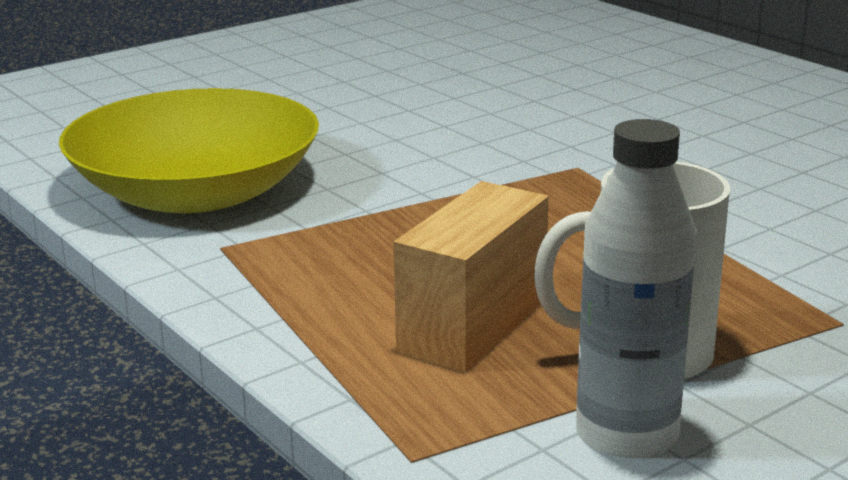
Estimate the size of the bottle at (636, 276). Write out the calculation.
Real span ≈ 16.9 cm
Edges: (622, 457), (649, 119)
Span in the image = √((649 − 622)² + (457 − 119)²) = 339 px
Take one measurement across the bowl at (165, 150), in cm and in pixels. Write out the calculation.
Real span ≈ 17.3 cm
Edges: (61, 150), (307, 150)
Span in the image = 307 − 61 = 246 px
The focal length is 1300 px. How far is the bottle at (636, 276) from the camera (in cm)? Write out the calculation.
Depth = focal length × real span / span in the image = 1300 × 16.9 / 339 = 64.8 cm
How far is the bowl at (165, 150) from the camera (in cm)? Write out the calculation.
Depth = focal length × real span / span in the image = 1300 × 17.3 / 246 = 91.4 cm
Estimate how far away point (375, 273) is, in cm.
82.8
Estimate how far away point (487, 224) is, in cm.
72.8
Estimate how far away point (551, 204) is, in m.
0.92
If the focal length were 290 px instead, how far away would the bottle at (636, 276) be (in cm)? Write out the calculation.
Depth = focal length × real span / span in the image = 290 × 16.9 / 339 = 14.5 cm
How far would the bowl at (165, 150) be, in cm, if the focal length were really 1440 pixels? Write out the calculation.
Depth = focal length × real span / span in the image = 1440 × 17.3 / 246 = 101.3 cm
